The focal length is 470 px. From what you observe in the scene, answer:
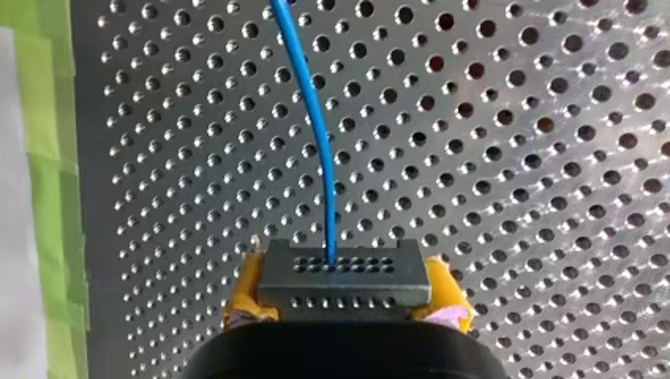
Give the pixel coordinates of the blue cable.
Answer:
(316, 119)

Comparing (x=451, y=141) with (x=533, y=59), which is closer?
(x=533, y=59)

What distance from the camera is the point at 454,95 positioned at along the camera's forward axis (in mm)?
247

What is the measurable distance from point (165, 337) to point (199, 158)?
167mm

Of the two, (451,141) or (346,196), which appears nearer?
(451,141)

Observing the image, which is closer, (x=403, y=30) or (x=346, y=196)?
(x=403, y=30)

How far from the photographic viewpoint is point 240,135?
0.938 feet

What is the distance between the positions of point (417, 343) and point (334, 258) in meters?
0.042

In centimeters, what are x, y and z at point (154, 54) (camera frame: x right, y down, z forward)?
(-10.7, -8.6, 27.8)

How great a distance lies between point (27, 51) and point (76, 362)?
0.880 feet

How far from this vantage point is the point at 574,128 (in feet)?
0.788

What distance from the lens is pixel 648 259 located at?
260 mm

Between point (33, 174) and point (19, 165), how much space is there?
0.043 ft

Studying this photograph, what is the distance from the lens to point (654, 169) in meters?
0.240

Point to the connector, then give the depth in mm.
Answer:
(343,272), 117 mm

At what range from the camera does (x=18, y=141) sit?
1.081 ft

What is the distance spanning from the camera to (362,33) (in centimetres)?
24.4

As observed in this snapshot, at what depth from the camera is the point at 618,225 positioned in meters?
0.256

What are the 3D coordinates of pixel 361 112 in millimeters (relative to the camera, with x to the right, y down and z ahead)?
(13, -50, 263)
